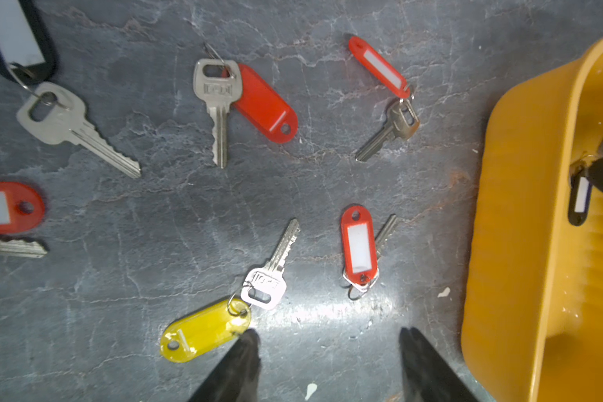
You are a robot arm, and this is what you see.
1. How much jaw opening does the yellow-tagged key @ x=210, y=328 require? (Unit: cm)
2.2 centimetres.
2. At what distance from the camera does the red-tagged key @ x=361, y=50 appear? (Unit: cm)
15.9 centimetres.
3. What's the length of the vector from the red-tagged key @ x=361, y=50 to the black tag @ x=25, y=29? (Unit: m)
0.162 metres.
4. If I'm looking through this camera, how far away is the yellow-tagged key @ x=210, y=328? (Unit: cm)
15.0 centimetres.
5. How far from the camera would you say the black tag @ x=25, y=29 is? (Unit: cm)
11.7 centimetres.
